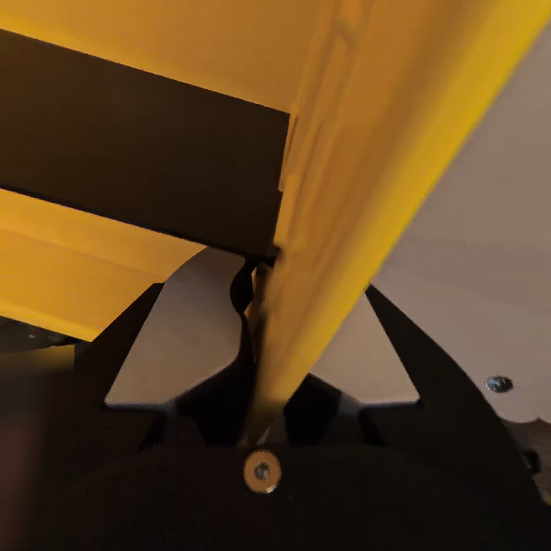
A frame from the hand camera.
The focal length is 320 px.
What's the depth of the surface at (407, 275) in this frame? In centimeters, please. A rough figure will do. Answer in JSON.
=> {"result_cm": 43}
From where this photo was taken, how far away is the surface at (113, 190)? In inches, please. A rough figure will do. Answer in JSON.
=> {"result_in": 3}
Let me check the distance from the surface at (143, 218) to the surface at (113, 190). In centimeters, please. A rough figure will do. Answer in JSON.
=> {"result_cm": 1}
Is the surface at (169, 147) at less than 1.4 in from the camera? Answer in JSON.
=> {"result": false}
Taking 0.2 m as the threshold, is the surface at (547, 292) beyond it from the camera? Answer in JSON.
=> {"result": true}
